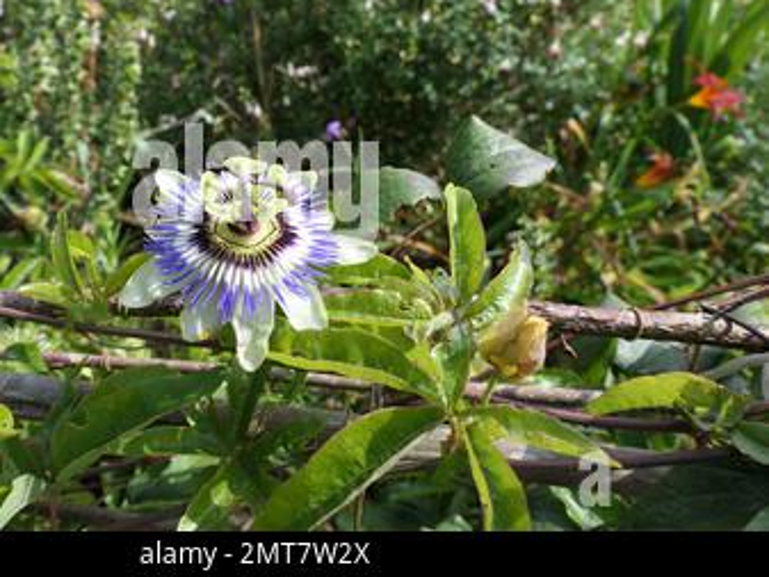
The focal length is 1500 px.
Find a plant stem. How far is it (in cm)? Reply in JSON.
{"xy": [249, 402], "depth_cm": 52.9}
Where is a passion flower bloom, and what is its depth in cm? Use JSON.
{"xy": [243, 252], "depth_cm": 52.8}
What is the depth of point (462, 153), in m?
0.596
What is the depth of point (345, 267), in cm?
54.2
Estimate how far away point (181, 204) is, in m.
0.542
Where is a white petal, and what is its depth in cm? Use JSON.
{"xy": [254, 336], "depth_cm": 50.2}
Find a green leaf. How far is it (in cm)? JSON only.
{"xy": [343, 468], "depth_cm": 47.2}
